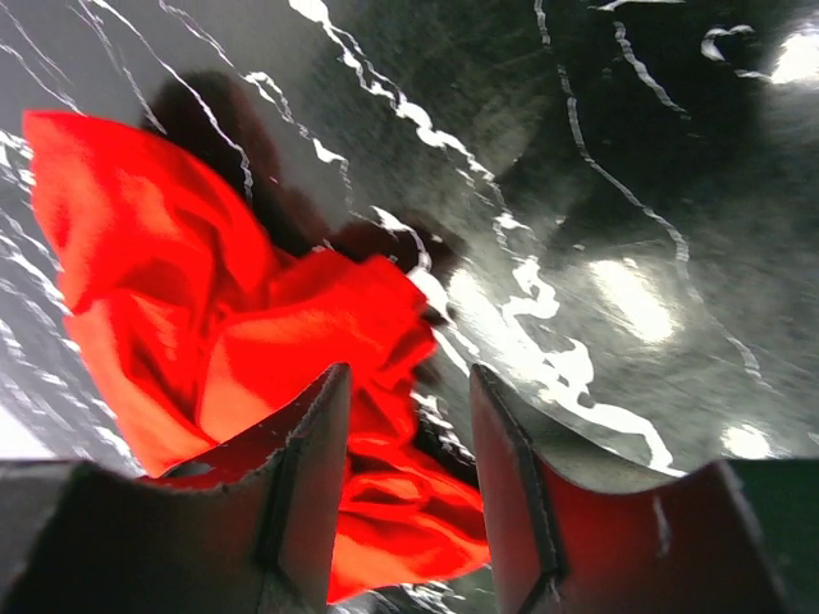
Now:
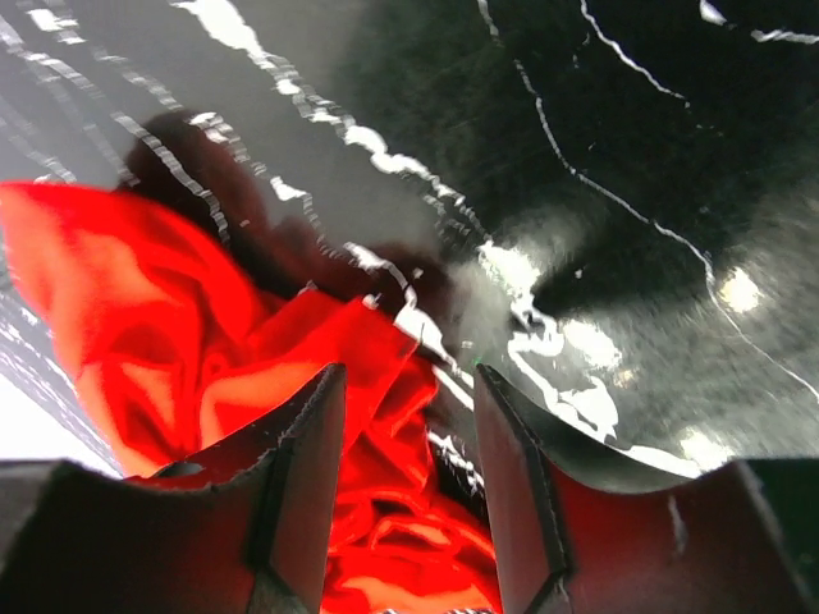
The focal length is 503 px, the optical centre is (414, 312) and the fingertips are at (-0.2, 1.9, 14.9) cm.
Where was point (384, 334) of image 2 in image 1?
[395, 292]
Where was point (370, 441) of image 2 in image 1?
[366, 390]
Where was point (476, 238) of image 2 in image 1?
[495, 211]
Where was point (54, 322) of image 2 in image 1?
[63, 254]
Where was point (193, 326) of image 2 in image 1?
[206, 272]
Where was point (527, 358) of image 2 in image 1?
[520, 321]
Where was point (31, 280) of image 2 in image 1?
[50, 209]
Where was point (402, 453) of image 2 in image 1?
[392, 405]
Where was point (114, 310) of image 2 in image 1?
[131, 247]
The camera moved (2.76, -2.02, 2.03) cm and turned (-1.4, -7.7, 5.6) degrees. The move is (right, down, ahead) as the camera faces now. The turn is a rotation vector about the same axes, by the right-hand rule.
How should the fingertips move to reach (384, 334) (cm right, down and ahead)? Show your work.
Match in image 1: (395, 292)
Lens distortion: small
Without the rotation = (395, 292) rotated by (1.4, 7.7, -5.6) degrees = (460, 278)
Disparity in x = 460 - 384 = 76 px
Pixels from centre = 460 - 414 = 46 px
Depth = (focal length * move right - pixels from centre * move ahead) / disparity = (503 * 2.76 - 46 * 2.03) / 76 = (1388.28 - 93.38) / 76 = 1294.9 / 76 = 17.0 cm
Right of the camera = (x - centre x) * depth / focal length = (384 - 414) * 17.0 / 503 = -1.0 cm
Down from the camera = (y - centre y) * depth / focal length = (334 - 312) * 17.0 / 503 = 0.7 cm
Offset = (right, down, depth) - fingertips = (-1.0, 0.7, 17.0) - (-0.2, 1.9, 14.9) = (-0.8, -1.2, 2.1) cm
Is that point where the fingertips would close? no
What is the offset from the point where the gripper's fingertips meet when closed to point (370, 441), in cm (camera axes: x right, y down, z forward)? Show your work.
Match in image 1: (366, 390)
Lens distortion: small
Without the rotation = (366, 390) rotated by (1.4, 7.7, -5.6) degrees = (441, 378)
Disparity in x = 441 - 370 = 71 px
Pixels from centre = 441 - 414 = 27 px
Depth = (focal length * move right - pixels from centre * move ahead) / disparity = (503 * 2.76 - 27 * 2.03) / 71 = (1388.28 - 54.81) / 71 = 1333.47 / 71 = 18.8 cm
Right of the camera = (x - centre x) * depth / focal length = (370 - 414) * 18.8 / 503 = -1.6 cm
Down from the camera = (y - centre y) * depth / focal length = (441 - 312) * 18.8 / 503 = 4.8 cm
Offset = (right, down, depth) - fingertips = (-1.6, 4.8, 18.8) - (-0.2, 1.9, 14.9) = (-1.4, 2.9, 3.9) cm
Is that point where the fingertips would close? no
